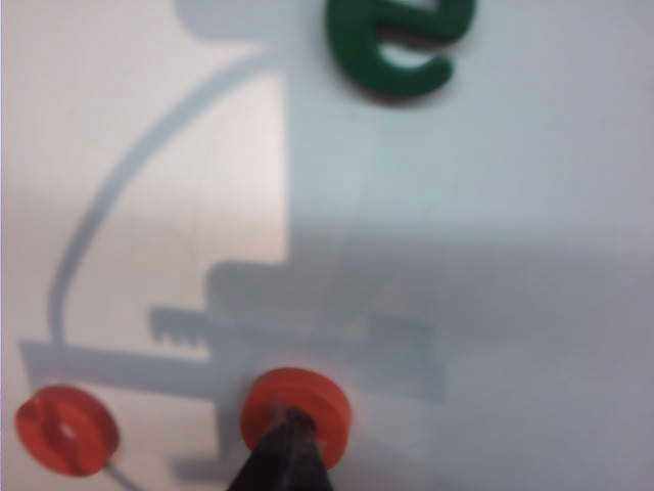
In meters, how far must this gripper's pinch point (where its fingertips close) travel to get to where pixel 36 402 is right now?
0.054

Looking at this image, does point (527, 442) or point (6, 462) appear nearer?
point (527, 442)

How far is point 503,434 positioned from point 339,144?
61 mm

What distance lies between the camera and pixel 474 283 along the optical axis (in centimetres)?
7.7

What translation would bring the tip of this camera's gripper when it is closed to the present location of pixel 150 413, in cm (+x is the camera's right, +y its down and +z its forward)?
(-3.1, 0.0, 0.6)

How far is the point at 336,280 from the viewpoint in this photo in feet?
0.264

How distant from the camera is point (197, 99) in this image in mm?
73

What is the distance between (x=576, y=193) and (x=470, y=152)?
0.053 ft

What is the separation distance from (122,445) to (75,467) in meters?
0.011

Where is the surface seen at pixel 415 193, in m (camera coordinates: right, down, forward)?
(0.013, -0.008, 0.073)

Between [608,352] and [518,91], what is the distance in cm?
4.5

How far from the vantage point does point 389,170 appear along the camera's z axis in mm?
72

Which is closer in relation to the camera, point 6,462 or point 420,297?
point 420,297

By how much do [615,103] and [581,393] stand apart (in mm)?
48

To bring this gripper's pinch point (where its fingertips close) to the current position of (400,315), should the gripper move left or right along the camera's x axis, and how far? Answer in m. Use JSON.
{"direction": "right", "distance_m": 0.021}

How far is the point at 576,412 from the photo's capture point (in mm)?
82

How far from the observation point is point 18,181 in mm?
84

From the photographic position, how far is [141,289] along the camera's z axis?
0.291 ft

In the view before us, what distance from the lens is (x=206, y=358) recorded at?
9.2 centimetres

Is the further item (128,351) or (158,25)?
(128,351)

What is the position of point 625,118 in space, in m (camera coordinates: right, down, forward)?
(0.039, -0.017, 0.063)

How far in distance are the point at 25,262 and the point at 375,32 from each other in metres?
0.078

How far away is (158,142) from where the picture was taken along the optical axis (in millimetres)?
76

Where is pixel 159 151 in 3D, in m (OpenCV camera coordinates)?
(-0.029, -0.015, 0.077)
